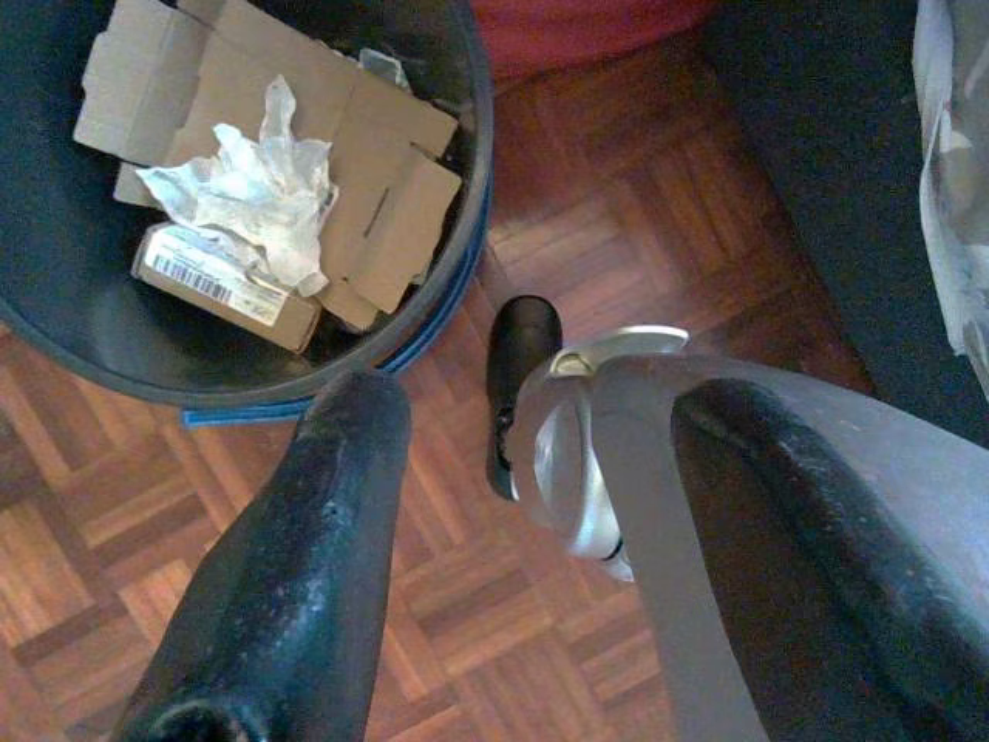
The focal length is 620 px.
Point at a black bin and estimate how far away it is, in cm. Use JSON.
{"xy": [472, 172], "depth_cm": 35.0}
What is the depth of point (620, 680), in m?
0.654
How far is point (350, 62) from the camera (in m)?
0.460
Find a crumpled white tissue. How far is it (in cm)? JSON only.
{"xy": [234, 176], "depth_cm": 44.3}
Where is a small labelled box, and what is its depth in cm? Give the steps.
Pixel: (224, 285)
Edge pixels: (141, 244), (316, 327)
Apparent span = √((316 − 141)² + (327 − 244)²) = 194 px
Physical span ≈ 12.8 cm
Distance from the camera = focal length × physical span / apparent span = 620 × 12.8 / 194 = 40.9 cm
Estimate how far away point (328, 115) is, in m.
0.462
